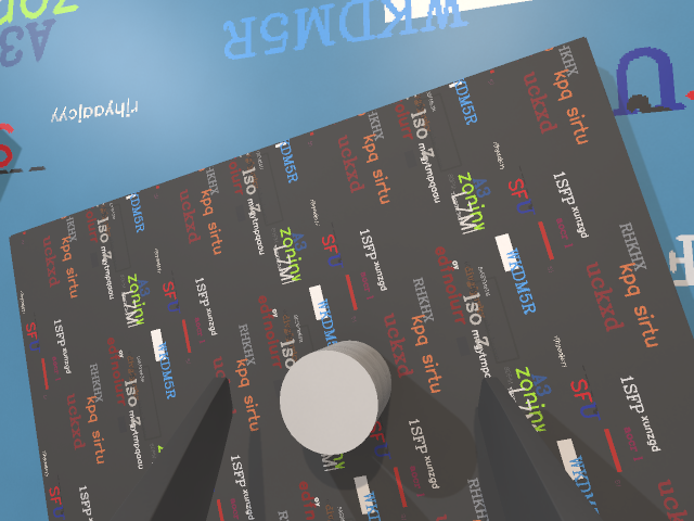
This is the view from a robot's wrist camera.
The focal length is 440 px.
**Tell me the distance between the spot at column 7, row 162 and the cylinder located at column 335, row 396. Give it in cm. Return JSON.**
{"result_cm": 18.4}

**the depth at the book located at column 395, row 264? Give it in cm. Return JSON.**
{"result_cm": 13.9}

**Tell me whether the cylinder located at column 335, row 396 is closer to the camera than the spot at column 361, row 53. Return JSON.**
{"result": true}

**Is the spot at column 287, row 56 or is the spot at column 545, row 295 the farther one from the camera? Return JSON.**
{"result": "spot at column 287, row 56"}

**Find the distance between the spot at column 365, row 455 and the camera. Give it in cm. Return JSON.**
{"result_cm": 13.6}

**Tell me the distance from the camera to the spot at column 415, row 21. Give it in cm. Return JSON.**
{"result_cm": 15.7}

